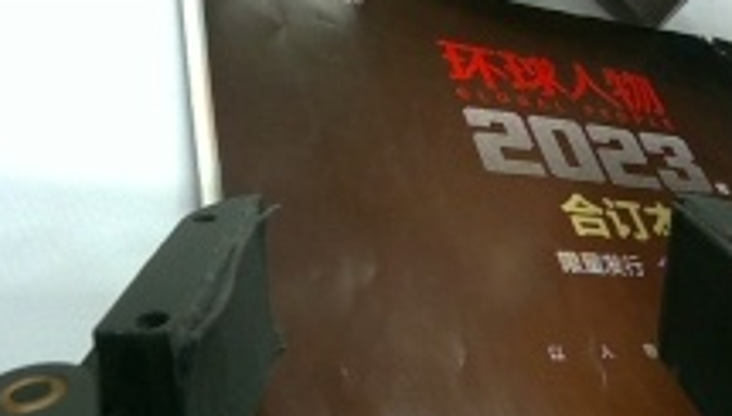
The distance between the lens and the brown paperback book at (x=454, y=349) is 14cm.
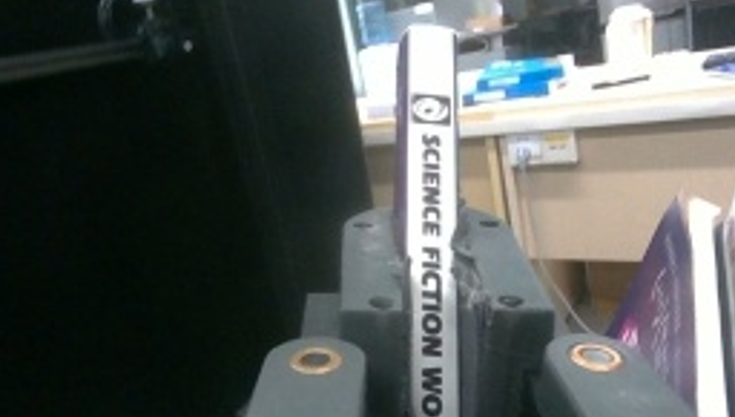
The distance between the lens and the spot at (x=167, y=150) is 134cm.
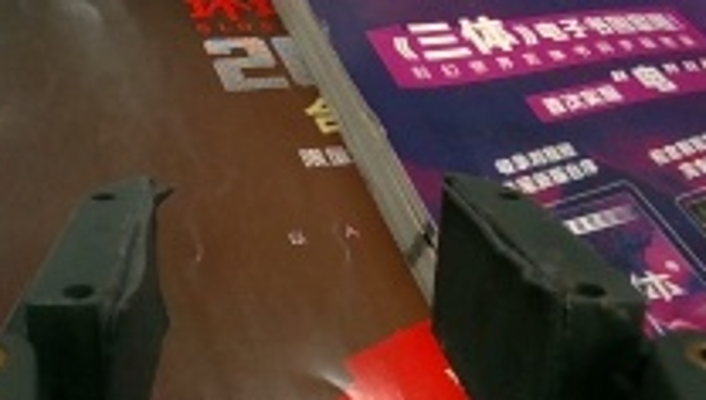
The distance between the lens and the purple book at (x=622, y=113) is 21cm.
